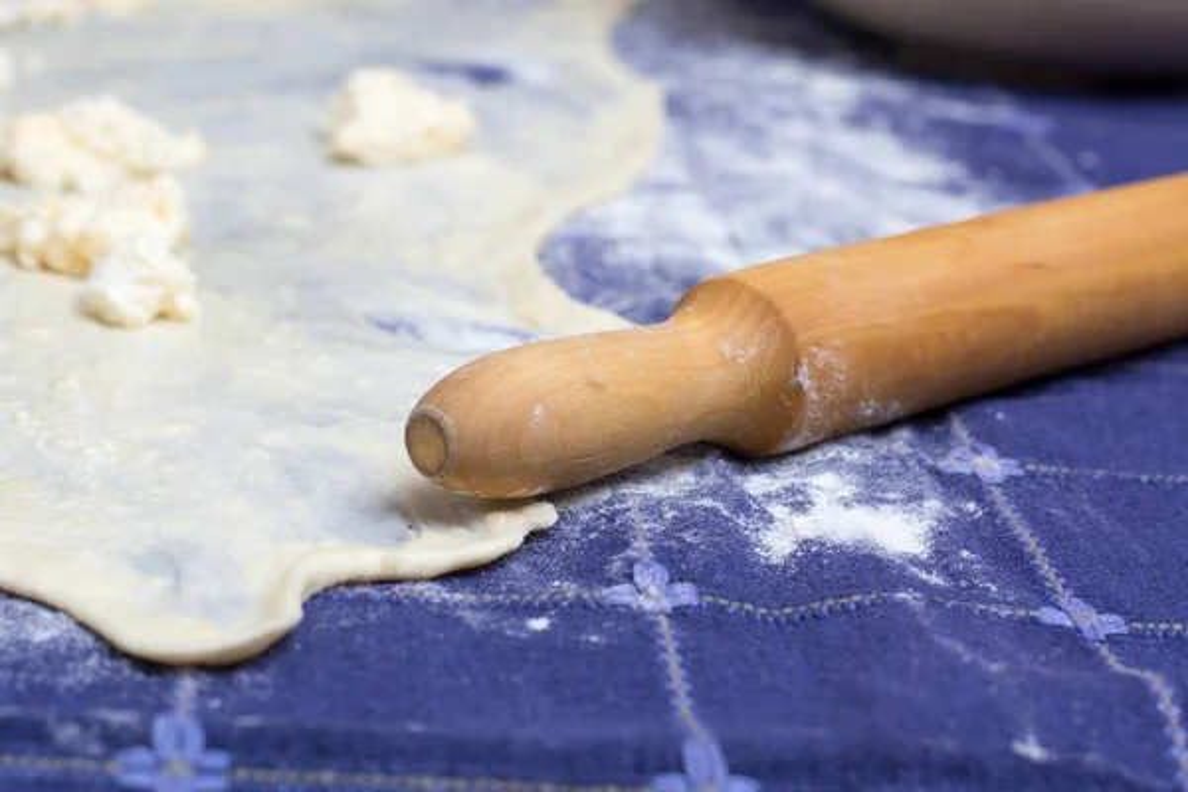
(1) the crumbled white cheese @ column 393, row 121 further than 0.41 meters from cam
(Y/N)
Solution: Y
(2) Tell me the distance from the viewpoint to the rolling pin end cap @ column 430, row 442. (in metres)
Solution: Approximately 0.499 meters
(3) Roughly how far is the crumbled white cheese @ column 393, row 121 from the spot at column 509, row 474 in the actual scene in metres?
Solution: Approximately 0.278 meters
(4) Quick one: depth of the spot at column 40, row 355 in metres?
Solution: Approximately 0.575 meters
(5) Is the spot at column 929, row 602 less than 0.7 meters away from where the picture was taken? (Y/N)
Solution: Y
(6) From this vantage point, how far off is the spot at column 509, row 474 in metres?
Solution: Approximately 0.505 meters
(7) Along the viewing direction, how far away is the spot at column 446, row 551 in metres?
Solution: Approximately 0.503 meters
